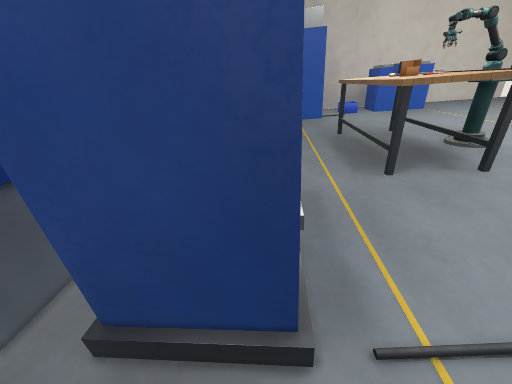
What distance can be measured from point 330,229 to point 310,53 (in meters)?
4.727

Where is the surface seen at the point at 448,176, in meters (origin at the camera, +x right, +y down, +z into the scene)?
(1.794, -0.144, 2.041)

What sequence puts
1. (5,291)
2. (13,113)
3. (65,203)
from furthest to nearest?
(5,291) > (65,203) > (13,113)

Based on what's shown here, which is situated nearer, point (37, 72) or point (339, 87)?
point (37, 72)

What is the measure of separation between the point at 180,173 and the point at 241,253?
0.280m

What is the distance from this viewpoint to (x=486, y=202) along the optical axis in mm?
1616

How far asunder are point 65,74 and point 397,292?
137.9 centimetres

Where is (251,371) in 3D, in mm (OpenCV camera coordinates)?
(-16, 641, 782)

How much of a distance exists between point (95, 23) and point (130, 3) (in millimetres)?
79

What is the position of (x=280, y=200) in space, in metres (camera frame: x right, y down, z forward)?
(0.060, 0.021, 0.540)

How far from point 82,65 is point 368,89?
6.950 meters

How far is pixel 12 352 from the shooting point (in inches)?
35.56

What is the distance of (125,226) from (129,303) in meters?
0.345

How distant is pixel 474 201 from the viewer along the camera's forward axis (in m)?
1.639

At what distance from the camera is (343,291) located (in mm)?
1042

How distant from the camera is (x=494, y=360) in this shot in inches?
29.81

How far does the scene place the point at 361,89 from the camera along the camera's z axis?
6573 mm

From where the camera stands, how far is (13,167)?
0.554 m

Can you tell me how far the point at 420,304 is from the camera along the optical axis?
95.6 centimetres

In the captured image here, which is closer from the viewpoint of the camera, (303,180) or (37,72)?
(37,72)

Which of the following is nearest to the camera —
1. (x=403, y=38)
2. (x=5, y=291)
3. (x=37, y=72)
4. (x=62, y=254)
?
(x=37, y=72)

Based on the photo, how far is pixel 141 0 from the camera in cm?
38.1

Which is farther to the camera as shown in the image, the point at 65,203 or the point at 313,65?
the point at 313,65
